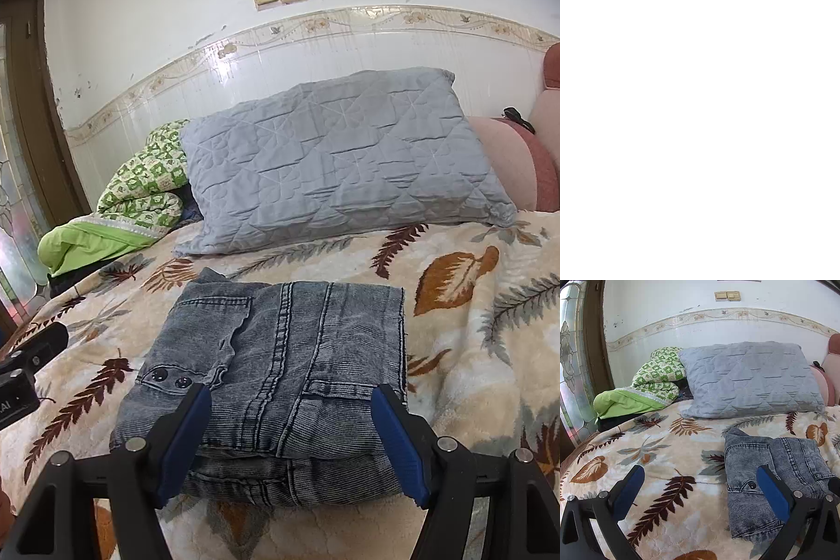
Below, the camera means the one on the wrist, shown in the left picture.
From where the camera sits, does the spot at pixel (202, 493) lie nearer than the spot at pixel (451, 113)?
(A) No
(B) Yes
(B)

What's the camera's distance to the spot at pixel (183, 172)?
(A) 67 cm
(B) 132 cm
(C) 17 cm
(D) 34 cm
(A)

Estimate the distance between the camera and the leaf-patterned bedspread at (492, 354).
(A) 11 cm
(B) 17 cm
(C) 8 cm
(B)

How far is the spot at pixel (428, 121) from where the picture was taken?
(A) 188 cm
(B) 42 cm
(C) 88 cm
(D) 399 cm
(B)

